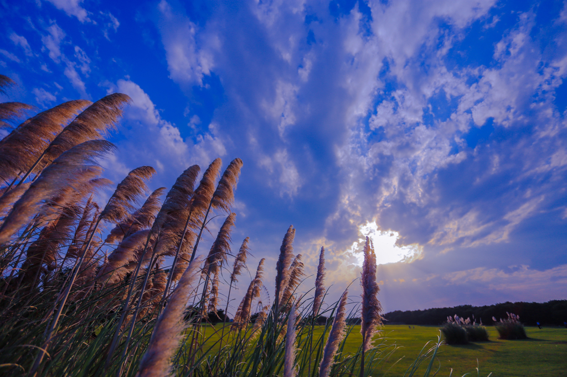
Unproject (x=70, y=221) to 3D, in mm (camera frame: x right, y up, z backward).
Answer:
(-3881, -609, -4266)

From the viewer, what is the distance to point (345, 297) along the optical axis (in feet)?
8.04

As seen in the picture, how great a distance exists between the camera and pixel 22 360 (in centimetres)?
235

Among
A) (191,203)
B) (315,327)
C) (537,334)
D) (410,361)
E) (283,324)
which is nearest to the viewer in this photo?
(191,203)

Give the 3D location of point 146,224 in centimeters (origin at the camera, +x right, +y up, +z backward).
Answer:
(-234, -61, -400)

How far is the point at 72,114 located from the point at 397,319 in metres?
46.1

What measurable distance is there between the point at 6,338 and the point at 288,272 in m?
3.70

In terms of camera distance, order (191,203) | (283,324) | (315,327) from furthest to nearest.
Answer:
(315,327), (283,324), (191,203)

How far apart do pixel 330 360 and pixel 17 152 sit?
16.3 ft

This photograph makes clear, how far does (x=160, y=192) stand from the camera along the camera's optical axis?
4250 millimetres

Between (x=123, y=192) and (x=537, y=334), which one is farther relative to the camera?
(x=537, y=334)

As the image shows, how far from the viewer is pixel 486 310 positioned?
28250mm

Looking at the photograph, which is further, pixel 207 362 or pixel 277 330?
pixel 277 330

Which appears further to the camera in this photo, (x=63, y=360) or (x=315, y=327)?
(x=315, y=327)

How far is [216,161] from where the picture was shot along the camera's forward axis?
393 centimetres

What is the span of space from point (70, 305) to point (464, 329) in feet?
54.5

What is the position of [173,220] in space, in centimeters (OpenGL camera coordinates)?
(-151, -44, -321)

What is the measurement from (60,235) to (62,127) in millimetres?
1972

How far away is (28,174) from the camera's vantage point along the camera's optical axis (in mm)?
3674

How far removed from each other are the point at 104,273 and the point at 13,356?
103 centimetres

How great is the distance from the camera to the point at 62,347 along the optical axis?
2268 mm

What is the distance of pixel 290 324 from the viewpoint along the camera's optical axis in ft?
5.46

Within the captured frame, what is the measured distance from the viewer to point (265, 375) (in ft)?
10.3
